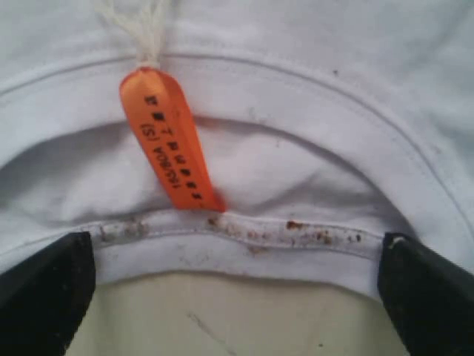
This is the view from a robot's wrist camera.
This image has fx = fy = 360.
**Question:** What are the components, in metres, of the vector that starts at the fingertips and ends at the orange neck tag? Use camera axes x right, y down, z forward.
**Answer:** (-0.022, -0.038, -0.013)

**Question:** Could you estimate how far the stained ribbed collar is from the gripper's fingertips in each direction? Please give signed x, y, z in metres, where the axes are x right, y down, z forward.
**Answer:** (0.002, -0.005, 0.009)

